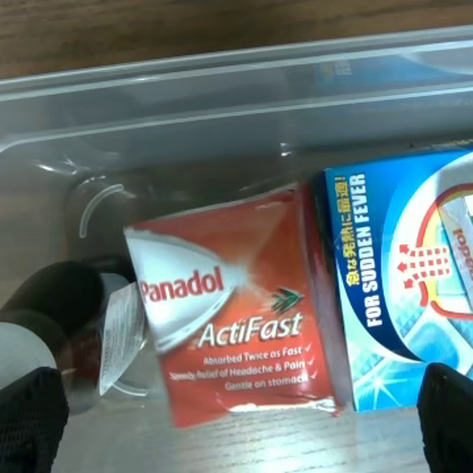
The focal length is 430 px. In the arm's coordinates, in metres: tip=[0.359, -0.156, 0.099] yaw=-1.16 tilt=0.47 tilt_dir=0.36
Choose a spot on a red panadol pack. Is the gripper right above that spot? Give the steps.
Red panadol pack: at (226, 258)
Spot straight below the gripper: (224, 328)
Gap right in the image ~ 0.001 m
Gap up in the image ~ 0.027 m
Image right, in the arm's axes = (cos(yaw), sin(yaw)) = (cos(-1.16), sin(-1.16)) = (0.399, -0.917)
Image up, in the arm's axes = (-sin(yaw), cos(yaw)) = (0.917, 0.399)
Move = gap right * image right + gap up * image up = 0.001 * (0.399, -0.917) + 0.027 * (0.917, 0.399) = (0.025, 0.010) m
New position = tip + move = (0.359, -0.156) + (0.025, 0.010) = (0.384, -0.146) m
Distance to move = sqrt(0.025**2 + 0.010**2) = 0.027 m
Lined up (within 0.02 m)? 0.027 >= 0.02, so no
